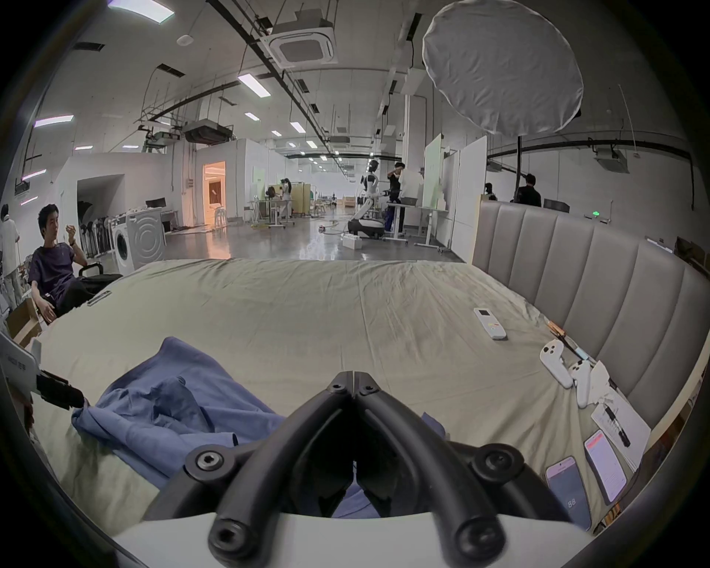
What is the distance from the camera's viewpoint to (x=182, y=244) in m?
3.74

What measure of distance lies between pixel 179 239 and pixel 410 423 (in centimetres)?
644.2

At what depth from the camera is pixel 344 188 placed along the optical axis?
6.49 m

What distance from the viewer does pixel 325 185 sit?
6.43m

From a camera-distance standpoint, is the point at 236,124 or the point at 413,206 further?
the point at 236,124

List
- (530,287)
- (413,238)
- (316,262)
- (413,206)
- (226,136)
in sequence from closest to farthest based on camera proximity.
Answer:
(530,287)
(316,262)
(413,206)
(413,238)
(226,136)

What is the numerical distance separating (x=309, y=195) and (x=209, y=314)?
6.66 meters

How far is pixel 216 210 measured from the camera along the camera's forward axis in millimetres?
5285

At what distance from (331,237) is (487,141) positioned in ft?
10.54

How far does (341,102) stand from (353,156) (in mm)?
2191

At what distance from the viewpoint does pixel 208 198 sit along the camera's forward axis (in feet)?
19.41

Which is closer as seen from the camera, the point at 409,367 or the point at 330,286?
the point at 409,367

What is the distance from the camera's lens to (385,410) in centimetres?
7.4

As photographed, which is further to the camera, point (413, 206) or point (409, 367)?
point (413, 206)

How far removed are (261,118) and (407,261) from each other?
8046 millimetres

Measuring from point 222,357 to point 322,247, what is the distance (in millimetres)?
3114

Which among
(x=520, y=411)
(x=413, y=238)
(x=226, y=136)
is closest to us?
(x=520, y=411)

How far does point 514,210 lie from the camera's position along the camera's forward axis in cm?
65.2

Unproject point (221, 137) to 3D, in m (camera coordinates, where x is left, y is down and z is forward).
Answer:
(4.475, -4.927, 4.952)

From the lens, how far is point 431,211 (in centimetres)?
370.2

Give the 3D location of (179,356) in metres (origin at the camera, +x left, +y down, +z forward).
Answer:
(0.364, 0.150, 0.319)

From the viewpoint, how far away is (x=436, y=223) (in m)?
4.04

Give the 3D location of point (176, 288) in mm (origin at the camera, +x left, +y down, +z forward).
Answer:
(683, 15, 612)
